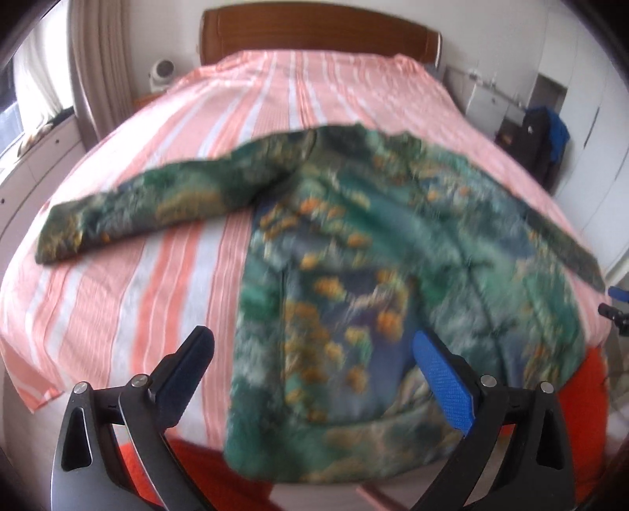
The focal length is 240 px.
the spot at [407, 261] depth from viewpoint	25 centimeters.
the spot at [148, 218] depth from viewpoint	26 centimeters.
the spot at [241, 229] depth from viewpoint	28 centimeters.
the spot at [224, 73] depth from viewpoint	110 centimeters.
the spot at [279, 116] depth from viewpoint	59 centimeters.
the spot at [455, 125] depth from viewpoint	83 centimeters.
